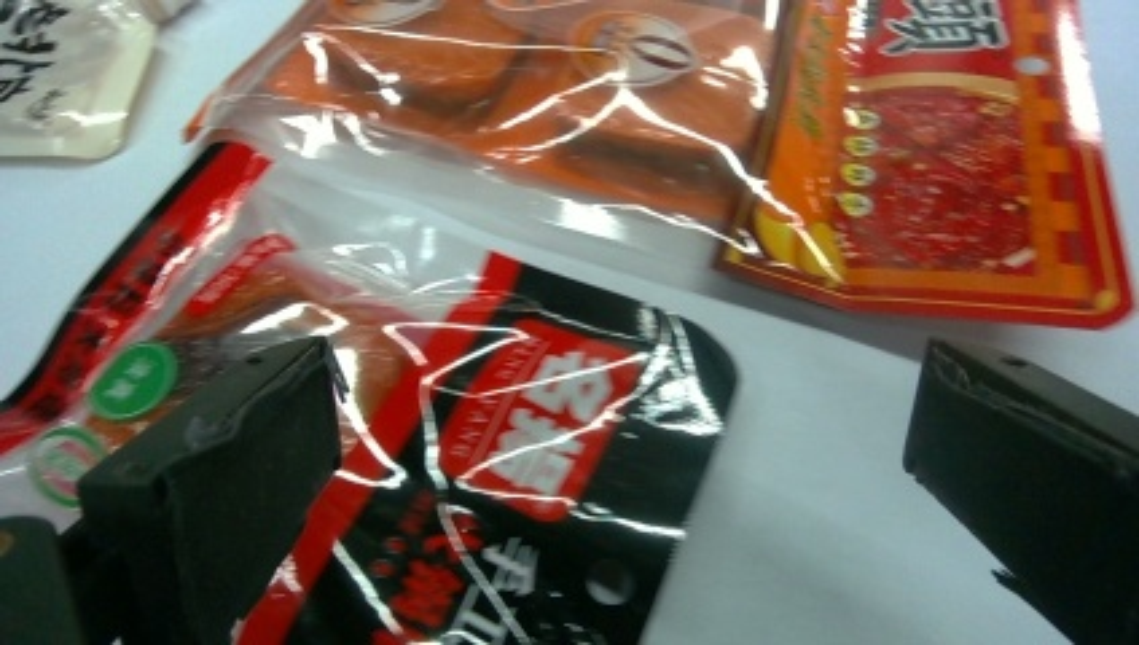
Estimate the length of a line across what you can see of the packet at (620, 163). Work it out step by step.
Physical size ~ 21.3 cm
Edge pixels: (329, 163), (1102, 163)
Size in pixels = 1102 - 329 = 773 px
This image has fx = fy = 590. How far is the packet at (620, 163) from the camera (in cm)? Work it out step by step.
Depth = focal length * physical size / size in pixels = 590 * 21.3 / 773 = 16.3 cm
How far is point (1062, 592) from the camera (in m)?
0.065
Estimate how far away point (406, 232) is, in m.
0.169
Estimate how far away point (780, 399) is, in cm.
14.0
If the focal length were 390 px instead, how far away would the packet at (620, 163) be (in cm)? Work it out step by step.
Depth = focal length * physical size / size in pixels = 390 * 21.3 / 773 = 10.7 cm
